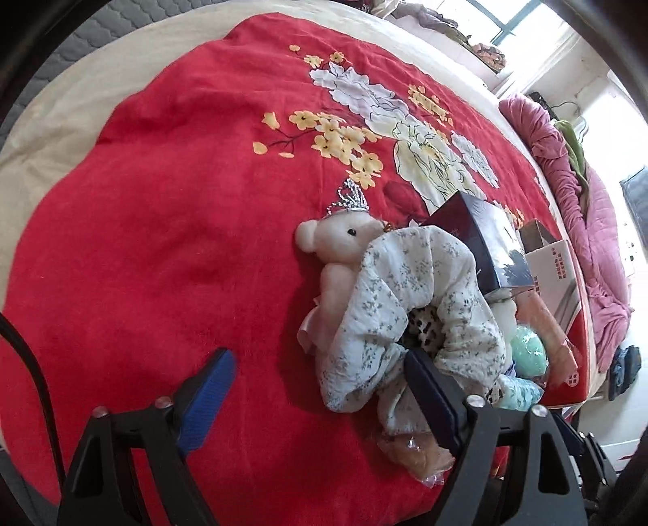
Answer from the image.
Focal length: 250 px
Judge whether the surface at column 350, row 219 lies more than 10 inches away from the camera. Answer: No
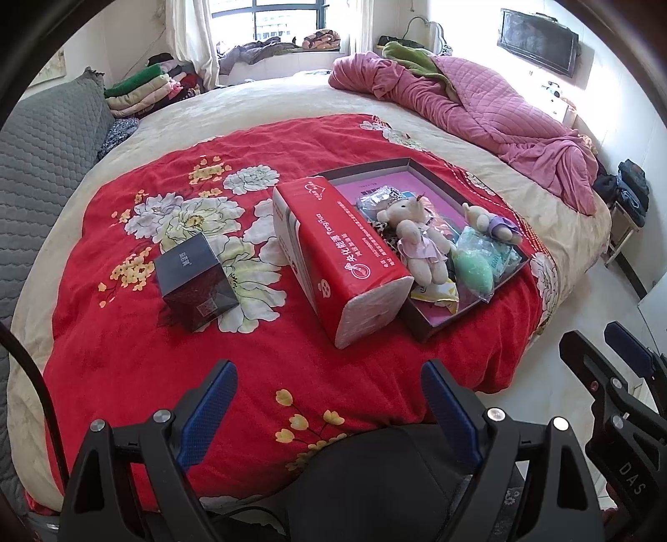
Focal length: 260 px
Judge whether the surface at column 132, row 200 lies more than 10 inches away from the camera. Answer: Yes
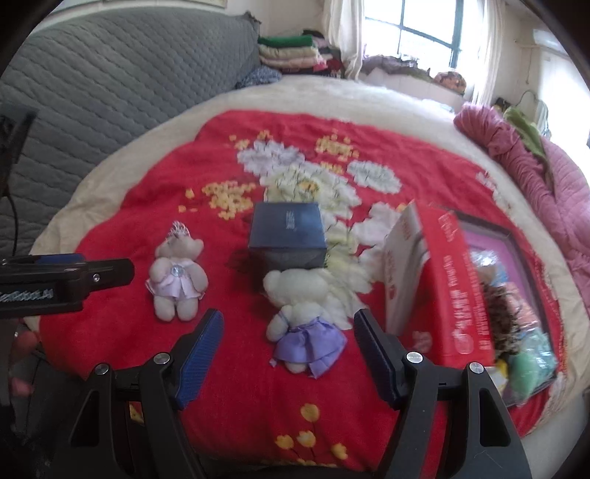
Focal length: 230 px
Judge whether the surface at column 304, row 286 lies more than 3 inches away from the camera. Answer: Yes
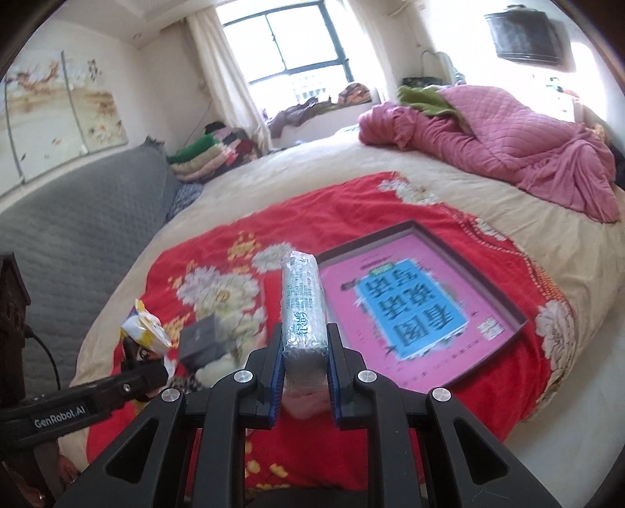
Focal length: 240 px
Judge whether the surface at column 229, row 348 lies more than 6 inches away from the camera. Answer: Yes
